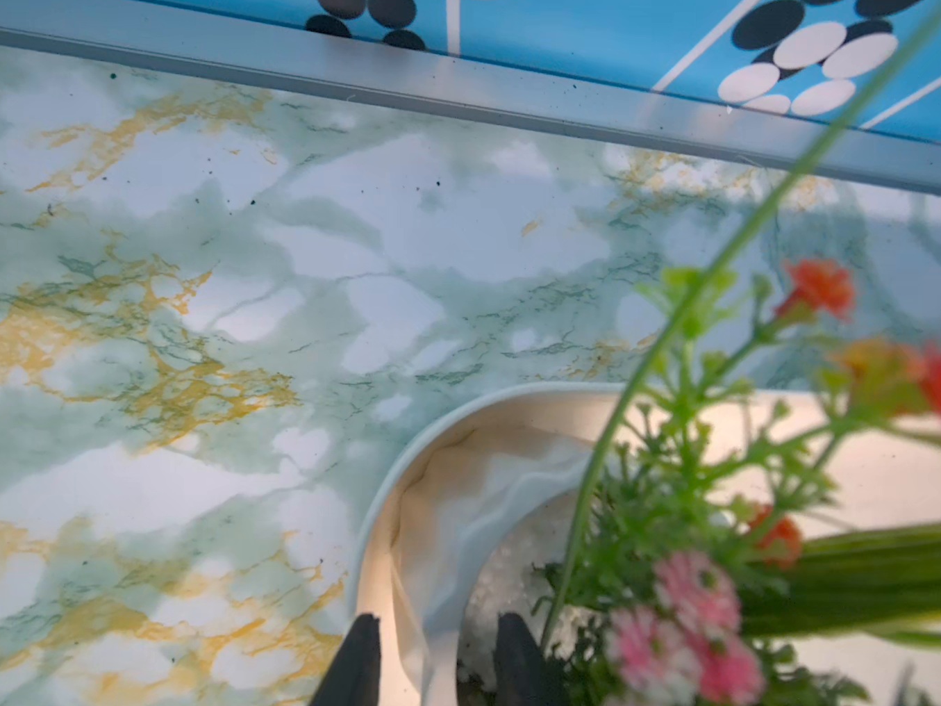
What left-right and up-down translation of the end effector aligns it with the metal strip at [71, 22], leaving depth alone in mm? Use a full sentence.
Depth aside, aligning with the metal strip at [71, 22] needs a move of 135 mm to the left and 120 mm up.
For this image, determine the depth of the metal strip at [71, 22]. Report lengths in mm. Use a full sentence.
The metal strip at [71, 22] has a depth from the camera of 175 mm.
